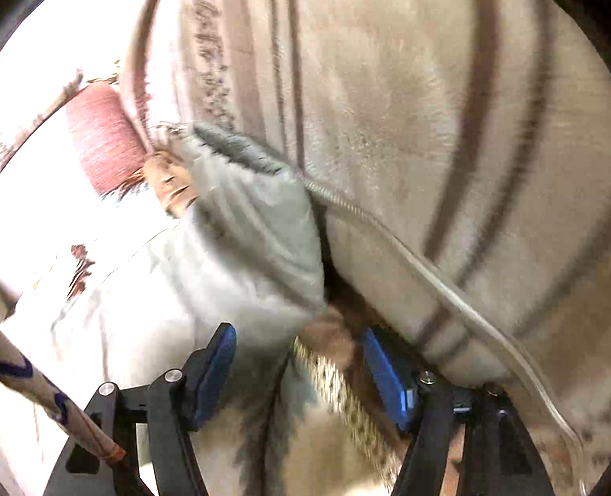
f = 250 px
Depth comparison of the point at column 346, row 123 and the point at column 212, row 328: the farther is the point at column 212, row 328.
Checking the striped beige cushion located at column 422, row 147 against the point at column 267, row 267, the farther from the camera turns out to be the point at column 267, row 267.
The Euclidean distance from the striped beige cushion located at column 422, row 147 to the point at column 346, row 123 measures 28 mm.
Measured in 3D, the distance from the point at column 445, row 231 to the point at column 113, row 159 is 435 mm.
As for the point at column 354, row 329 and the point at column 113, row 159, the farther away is the point at column 113, row 159.
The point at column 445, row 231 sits 65 mm from the camera.
